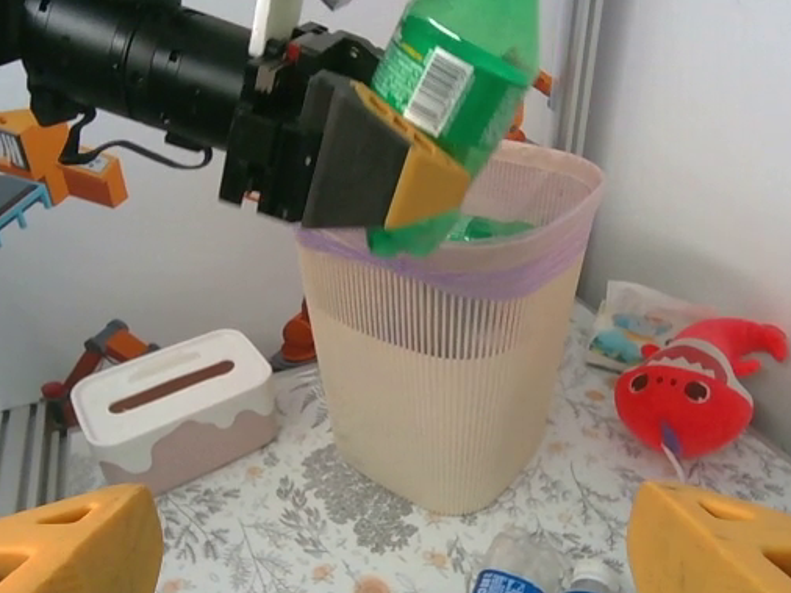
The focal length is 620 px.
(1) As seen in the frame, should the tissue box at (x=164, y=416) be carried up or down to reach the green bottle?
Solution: up
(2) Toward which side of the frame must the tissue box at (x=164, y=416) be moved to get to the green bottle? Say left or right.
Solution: right
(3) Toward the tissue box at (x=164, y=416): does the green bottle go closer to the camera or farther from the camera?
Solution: farther
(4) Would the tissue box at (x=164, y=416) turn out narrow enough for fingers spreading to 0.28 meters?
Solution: yes
